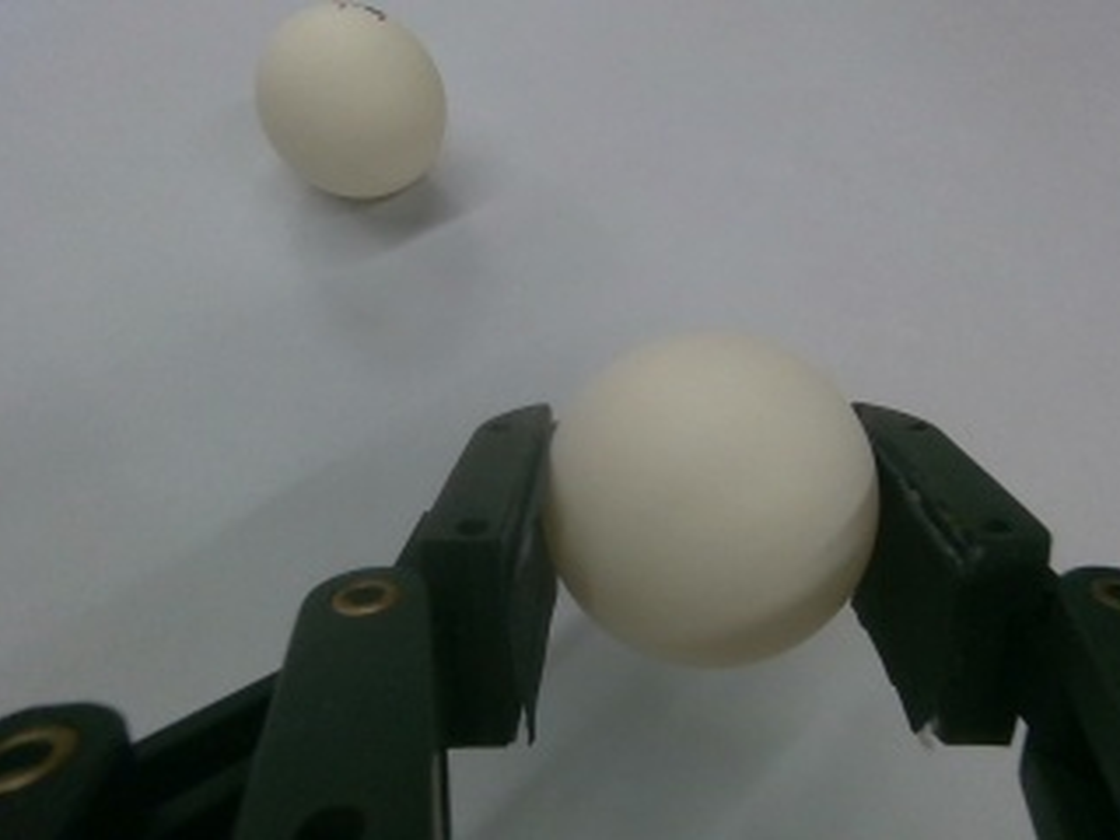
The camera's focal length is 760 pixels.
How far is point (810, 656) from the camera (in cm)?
14.1
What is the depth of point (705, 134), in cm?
21.4
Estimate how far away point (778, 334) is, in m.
0.180
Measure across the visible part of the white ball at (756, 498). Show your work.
Actual size: about 3.3 cm
Opposite edges: (547, 498), (876, 498)
Size in the image = 876 - 547 = 329 px
